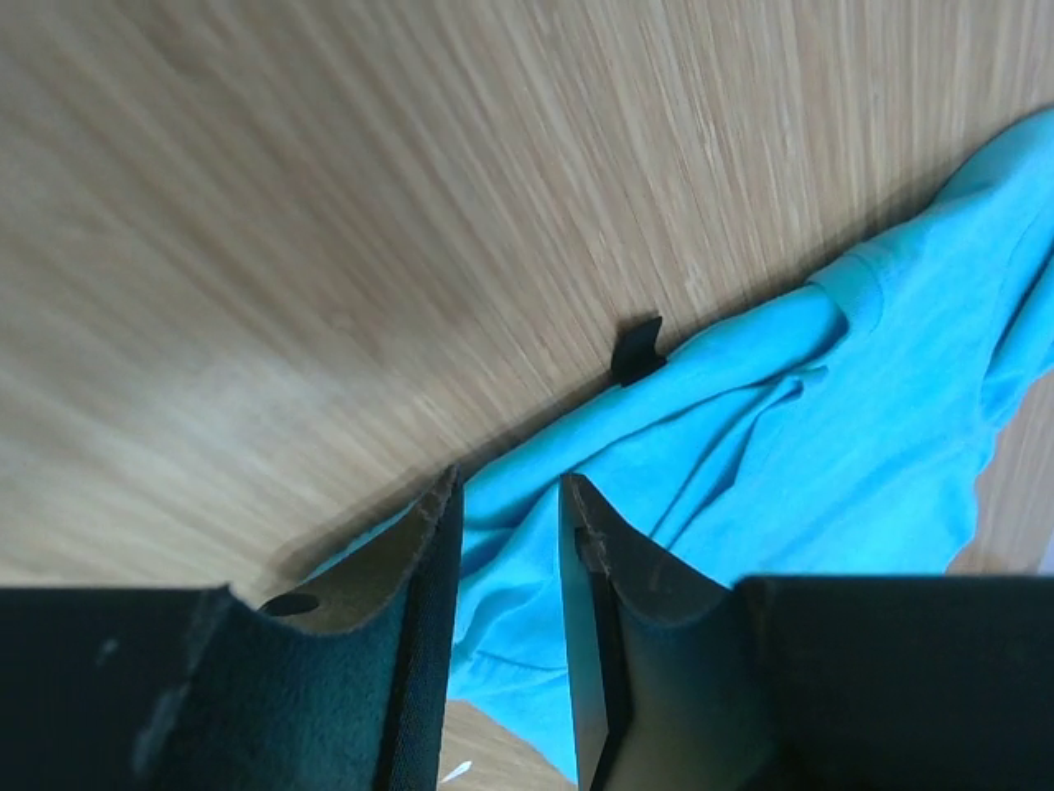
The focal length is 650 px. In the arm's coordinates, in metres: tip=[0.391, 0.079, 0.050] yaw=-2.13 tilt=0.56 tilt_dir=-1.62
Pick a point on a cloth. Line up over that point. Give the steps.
Cloth: pixel (814, 435)
Where the gripper would land: (449, 396)
Offset right in the image ≈ 0.167 m
Offset up in the image ≈ -0.075 m
Image right, in the arm's axes = (cos(yaw), sin(yaw)) = (cos(-2.13), sin(-2.13)) = (-0.531, -0.848)
Image up, in the arm's axes = (-sin(yaw), cos(yaw)) = (0.848, -0.531)
Move = offset right · image right + offset up · image up = 0.167 · (-0.531, -0.848) + (-0.075) · (0.848, -0.531) = (-0.152, -0.102) m
Goal = tip + move = (0.391, 0.079) + (-0.152, -0.102) = (0.239, -0.023) m
Length of the move = √((-0.152)² + (-0.102)²) = 0.183 m
Already lined up (within 0.02 m)? 0.183 ≥ 0.02, so no
